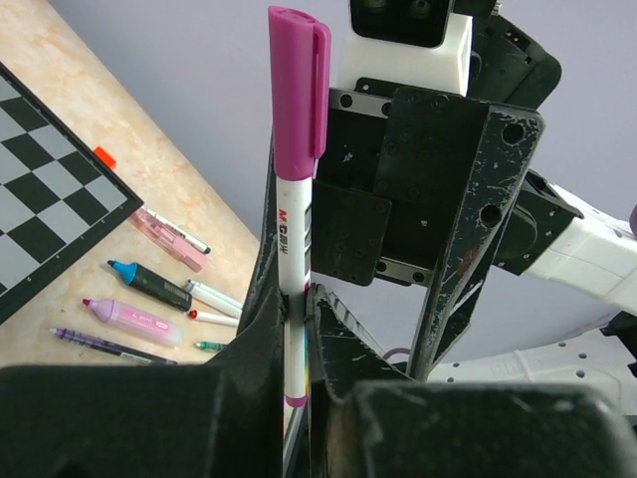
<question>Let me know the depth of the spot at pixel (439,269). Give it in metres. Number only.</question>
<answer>0.176</answer>
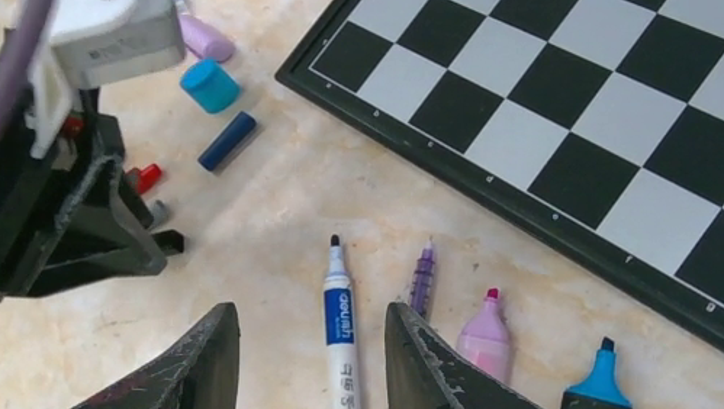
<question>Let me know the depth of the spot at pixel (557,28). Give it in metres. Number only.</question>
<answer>0.320</answer>
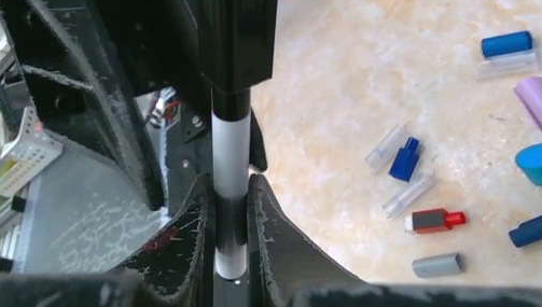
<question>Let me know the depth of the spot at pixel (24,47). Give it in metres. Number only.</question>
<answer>0.136</answer>
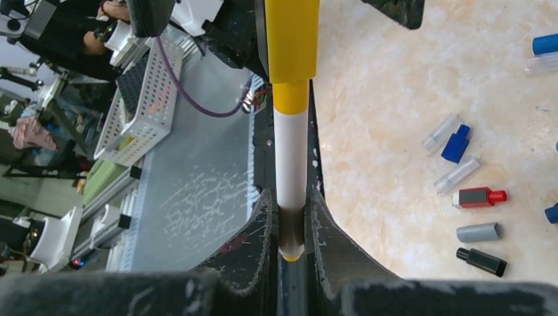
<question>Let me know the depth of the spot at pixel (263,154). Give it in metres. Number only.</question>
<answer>0.548</answer>
